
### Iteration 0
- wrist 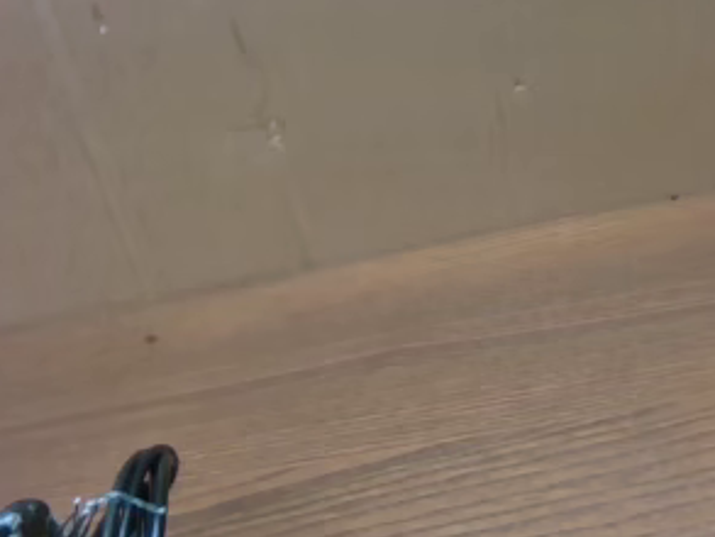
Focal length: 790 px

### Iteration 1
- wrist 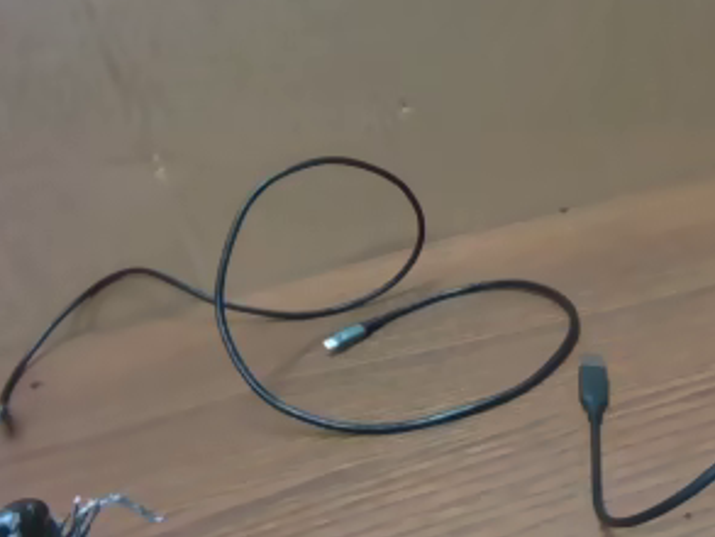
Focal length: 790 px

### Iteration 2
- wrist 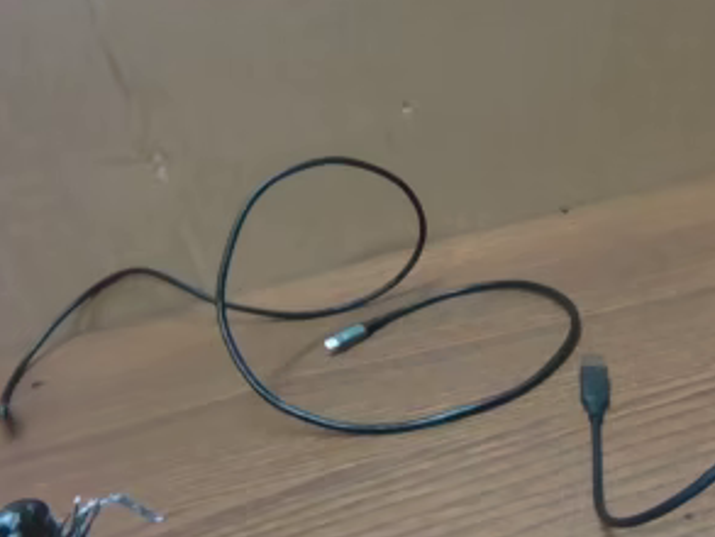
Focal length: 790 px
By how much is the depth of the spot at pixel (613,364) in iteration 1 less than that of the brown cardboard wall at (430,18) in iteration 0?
151 mm

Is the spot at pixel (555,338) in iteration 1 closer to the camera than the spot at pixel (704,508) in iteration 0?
nope

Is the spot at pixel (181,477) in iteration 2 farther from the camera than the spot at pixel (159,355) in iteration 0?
nope

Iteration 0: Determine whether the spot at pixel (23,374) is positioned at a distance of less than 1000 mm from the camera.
yep

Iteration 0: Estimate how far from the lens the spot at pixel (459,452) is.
404 mm

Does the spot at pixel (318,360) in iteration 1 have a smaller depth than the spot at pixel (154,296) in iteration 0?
yep

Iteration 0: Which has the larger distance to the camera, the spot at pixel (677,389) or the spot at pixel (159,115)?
the spot at pixel (159,115)

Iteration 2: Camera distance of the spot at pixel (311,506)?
398 mm

